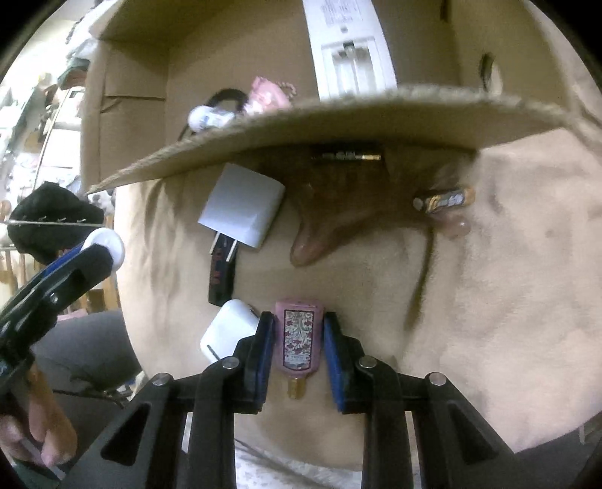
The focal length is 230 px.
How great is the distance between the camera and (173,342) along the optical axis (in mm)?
200

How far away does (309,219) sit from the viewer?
0.132 m

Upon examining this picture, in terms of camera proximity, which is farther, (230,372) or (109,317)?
(109,317)

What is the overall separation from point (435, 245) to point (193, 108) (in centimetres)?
22.9

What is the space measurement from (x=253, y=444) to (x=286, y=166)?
23.0 centimetres

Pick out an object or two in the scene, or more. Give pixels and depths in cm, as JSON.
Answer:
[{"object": "white earbud case", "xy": [226, 335], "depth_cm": 14.1}, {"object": "white charger", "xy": [243, 205], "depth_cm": 13.0}, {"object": "battery", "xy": [444, 199], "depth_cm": 9.5}, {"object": "floral label", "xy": [298, 337], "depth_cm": 11.4}]

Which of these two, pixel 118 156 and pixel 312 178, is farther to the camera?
pixel 118 156

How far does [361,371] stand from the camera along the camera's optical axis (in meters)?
0.071

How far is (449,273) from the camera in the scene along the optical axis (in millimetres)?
98

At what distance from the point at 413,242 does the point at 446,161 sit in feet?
0.158

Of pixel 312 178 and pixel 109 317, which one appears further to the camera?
pixel 109 317

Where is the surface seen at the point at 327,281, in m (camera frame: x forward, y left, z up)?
(0.128, -0.016, -0.012)

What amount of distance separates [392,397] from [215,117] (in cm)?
18.7

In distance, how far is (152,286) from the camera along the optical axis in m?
0.214

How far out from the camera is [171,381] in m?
0.061

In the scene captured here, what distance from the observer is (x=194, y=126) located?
0.150 meters

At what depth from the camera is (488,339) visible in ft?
0.281

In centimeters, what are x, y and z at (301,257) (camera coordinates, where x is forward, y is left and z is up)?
(13.5, -0.1, 0.2)
